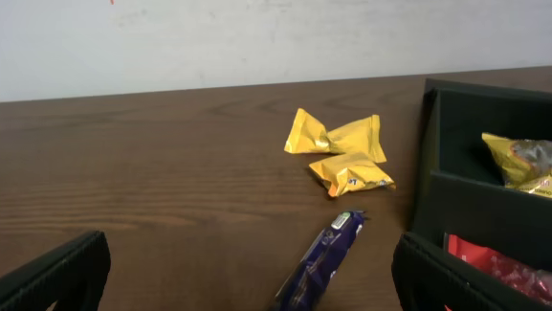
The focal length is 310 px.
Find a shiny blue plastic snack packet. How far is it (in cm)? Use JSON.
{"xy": [301, 291], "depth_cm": 21.5}
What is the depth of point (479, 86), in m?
0.387
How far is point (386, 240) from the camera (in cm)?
28.6
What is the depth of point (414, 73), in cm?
61.3
